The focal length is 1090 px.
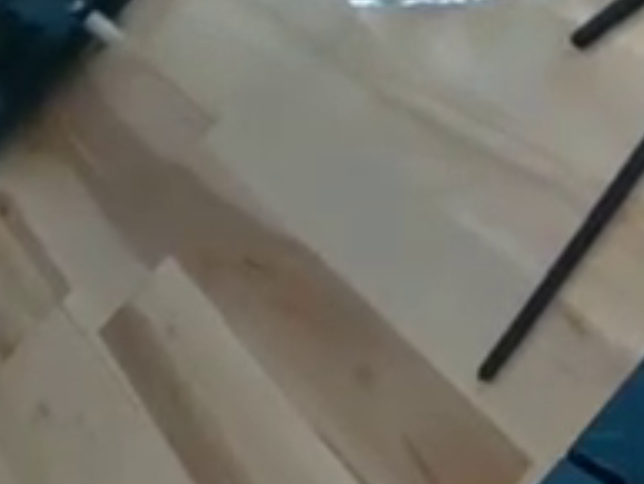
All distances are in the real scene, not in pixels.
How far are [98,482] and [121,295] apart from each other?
9.1 centimetres

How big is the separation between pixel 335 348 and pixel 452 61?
0.13 metres

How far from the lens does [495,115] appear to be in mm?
420

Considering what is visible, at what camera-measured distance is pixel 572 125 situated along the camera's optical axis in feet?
1.28

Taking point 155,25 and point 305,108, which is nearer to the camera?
point 305,108

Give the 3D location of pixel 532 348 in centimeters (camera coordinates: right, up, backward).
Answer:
(6.7, -3.5, -34.8)

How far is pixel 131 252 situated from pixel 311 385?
0.507 ft

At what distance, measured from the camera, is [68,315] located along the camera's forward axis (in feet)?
1.76

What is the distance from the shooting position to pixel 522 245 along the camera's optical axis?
0.38m

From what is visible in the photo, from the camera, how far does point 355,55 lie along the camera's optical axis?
0.50 m

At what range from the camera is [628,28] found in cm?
39.6

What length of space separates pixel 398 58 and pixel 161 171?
0.14m

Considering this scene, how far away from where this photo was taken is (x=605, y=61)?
39.5 centimetres

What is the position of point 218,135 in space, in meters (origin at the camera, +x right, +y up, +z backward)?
(-0.045, 0.051, -0.541)

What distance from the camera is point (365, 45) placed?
1.649 ft

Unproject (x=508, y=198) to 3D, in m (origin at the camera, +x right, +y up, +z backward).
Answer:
(0.067, 0.015, -0.391)

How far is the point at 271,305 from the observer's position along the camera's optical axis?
0.45 metres

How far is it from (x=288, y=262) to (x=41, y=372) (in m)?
0.13

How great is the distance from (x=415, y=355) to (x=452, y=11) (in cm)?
17.1
